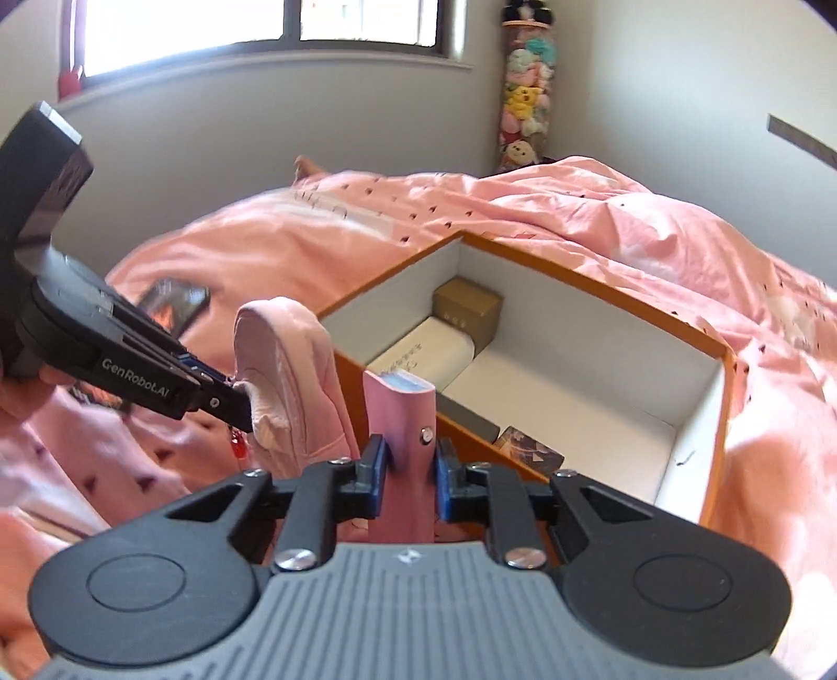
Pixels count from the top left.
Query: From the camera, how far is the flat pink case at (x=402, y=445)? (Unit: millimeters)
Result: Around 127 millimeters.
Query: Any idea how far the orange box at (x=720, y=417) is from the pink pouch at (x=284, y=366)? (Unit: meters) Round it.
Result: Around 0.29 meters.
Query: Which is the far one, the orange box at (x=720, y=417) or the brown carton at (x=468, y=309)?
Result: The brown carton.
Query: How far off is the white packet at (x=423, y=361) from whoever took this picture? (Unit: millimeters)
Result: Around 364 millimeters.
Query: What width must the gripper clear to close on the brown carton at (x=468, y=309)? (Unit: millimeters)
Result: Around 75 millimeters.
